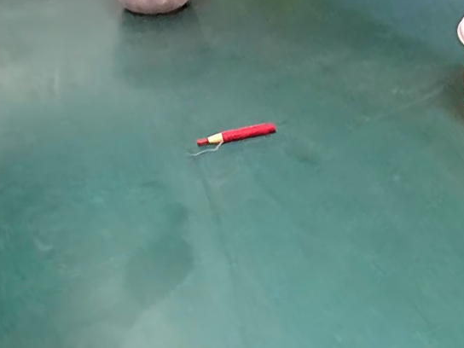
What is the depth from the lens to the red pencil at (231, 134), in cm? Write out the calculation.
Edge pixels: (196, 142), (275, 126)
Real size across the line of sight ≈ 7.5 cm
Size in the image = √((275 − 196)² + (142 − 126)²) = 81 px
Focal length ≈ 480 px
Distance from the camera = focal length × real size ÷ size in the image = 480 × 7.5 ÷ 81 = 44.4 cm
